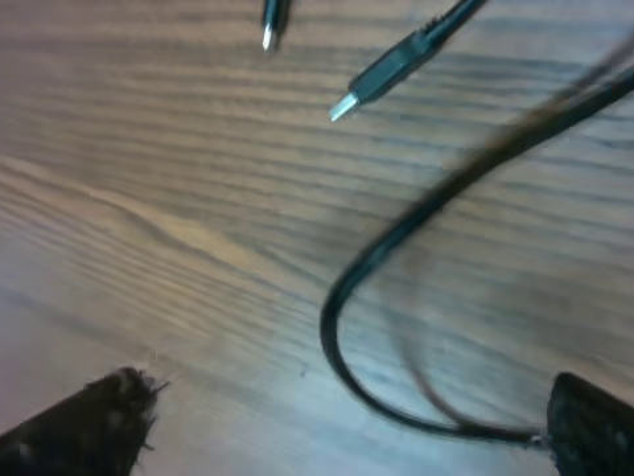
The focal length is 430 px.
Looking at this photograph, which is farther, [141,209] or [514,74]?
[141,209]

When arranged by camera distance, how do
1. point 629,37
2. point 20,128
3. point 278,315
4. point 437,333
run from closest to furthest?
point 629,37
point 437,333
point 278,315
point 20,128

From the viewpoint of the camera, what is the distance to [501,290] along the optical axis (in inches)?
6.15

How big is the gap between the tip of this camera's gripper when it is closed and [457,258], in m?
0.083

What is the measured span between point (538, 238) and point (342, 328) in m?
0.086

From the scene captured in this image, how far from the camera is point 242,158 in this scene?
18.1 cm

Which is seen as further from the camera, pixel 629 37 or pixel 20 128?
pixel 20 128

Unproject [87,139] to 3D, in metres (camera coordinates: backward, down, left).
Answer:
(-0.206, -0.045, 0.105)

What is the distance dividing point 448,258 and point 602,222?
0.178 ft

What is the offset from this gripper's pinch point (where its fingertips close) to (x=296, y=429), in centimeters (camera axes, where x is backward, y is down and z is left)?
(-10.9, 5.6, 1.7)

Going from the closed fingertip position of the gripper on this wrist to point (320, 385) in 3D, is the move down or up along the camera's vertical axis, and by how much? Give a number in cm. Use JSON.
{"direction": "down", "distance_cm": 3.2}

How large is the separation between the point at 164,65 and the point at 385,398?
0.556 feet

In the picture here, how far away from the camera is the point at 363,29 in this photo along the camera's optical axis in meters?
0.153

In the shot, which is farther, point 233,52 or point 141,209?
point 141,209

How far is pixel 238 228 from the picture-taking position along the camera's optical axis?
18.9 cm

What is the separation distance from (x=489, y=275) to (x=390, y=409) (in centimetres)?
7.4

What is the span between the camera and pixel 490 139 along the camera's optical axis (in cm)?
14.6

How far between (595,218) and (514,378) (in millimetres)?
68

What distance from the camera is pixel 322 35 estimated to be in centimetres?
15.8

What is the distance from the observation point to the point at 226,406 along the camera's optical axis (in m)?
0.215

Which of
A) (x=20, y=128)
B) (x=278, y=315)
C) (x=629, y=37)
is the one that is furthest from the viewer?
(x=20, y=128)

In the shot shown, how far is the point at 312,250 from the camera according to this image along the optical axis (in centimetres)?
18.0

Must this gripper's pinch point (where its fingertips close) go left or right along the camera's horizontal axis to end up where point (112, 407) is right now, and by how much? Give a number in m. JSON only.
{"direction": "left", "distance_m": 0.046}

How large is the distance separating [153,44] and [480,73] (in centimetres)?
13.2

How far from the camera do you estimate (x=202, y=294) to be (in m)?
0.204

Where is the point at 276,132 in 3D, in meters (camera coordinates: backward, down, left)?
(-0.173, -0.042, 0.016)

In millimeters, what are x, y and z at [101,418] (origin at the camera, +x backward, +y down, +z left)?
(-80, 32, 38)
